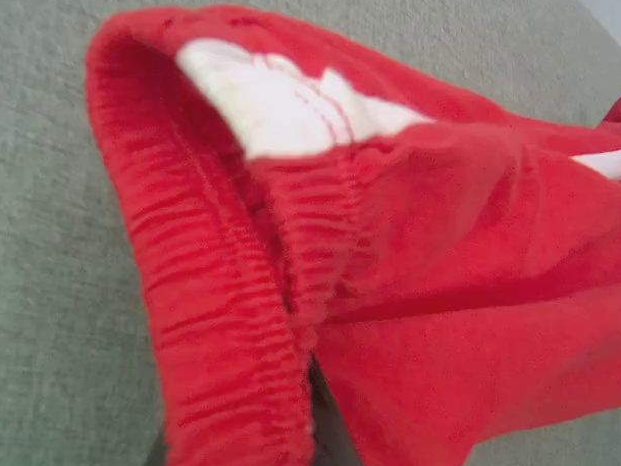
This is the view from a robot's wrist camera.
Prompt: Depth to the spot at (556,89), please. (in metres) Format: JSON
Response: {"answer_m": 0.296}

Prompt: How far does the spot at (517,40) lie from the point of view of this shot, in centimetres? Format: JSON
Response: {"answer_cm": 27.8}

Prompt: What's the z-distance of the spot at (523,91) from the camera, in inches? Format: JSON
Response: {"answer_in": 10.4}

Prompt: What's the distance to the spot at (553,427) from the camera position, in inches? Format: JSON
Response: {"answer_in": 8.9}

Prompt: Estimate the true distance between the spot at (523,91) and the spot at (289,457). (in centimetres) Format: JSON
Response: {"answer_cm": 25.0}

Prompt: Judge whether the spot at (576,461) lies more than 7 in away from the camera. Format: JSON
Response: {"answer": true}

